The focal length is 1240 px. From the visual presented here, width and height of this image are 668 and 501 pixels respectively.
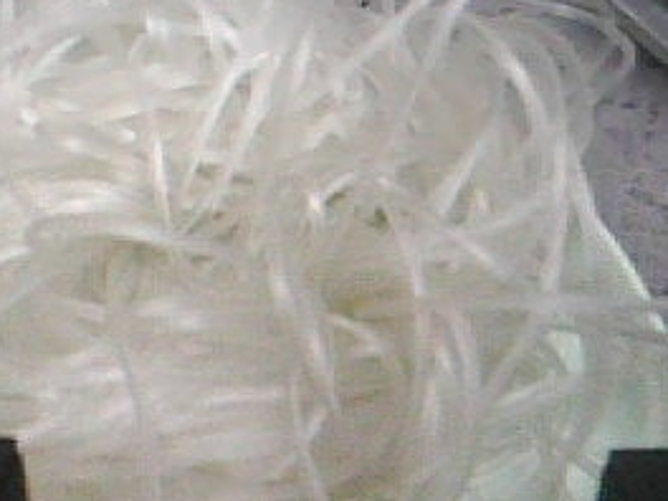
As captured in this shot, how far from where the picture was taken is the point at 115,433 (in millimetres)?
157

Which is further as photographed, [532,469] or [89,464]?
[532,469]

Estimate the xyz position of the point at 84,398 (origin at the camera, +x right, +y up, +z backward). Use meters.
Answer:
(-0.032, -0.019, -0.159)

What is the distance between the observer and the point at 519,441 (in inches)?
7.47

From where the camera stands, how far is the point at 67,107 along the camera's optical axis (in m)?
0.179

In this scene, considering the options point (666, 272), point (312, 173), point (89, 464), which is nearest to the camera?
point (89, 464)

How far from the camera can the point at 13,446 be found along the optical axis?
108 mm

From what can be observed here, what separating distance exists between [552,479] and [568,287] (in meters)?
0.034

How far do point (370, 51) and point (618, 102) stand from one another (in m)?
0.078

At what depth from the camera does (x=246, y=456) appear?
157mm

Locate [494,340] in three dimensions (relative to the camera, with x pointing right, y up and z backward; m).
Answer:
(0.023, -0.013, -0.181)

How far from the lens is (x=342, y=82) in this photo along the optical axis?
183mm

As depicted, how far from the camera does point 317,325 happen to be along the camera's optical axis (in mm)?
164

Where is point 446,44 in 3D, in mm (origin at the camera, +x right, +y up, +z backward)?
(18, 32, -194)

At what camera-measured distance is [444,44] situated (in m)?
0.186

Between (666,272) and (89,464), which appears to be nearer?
(89,464)

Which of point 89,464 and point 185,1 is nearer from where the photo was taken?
point 89,464

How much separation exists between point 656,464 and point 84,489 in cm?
7.7

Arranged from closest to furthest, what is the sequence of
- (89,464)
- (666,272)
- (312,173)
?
(89,464)
(312,173)
(666,272)

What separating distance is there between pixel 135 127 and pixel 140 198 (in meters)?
0.012

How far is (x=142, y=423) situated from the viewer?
0.156 m

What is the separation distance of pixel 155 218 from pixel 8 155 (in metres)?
0.024

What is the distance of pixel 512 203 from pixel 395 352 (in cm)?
3.7
